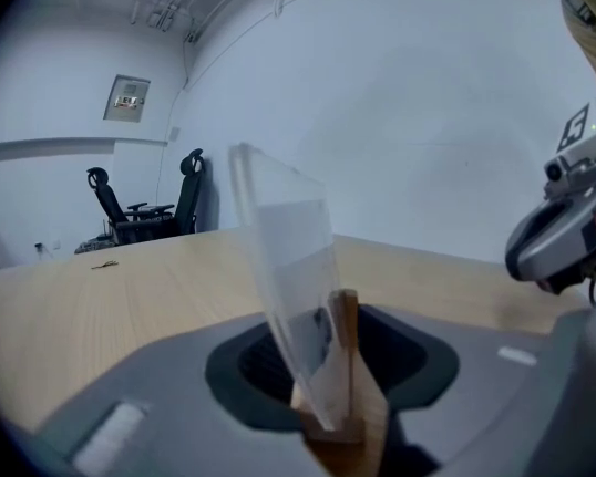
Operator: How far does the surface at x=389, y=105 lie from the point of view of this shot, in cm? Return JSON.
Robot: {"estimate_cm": 35.3}
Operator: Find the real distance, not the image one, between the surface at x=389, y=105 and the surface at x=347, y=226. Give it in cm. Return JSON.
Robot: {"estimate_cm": 39.8}
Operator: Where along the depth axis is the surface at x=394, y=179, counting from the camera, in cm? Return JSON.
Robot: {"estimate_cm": 39.6}
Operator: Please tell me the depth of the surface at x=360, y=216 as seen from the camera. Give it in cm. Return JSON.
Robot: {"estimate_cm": 48.2}
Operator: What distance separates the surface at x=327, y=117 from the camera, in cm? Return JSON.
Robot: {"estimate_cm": 48.6}
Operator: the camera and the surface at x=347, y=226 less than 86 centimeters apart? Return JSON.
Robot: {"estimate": true}
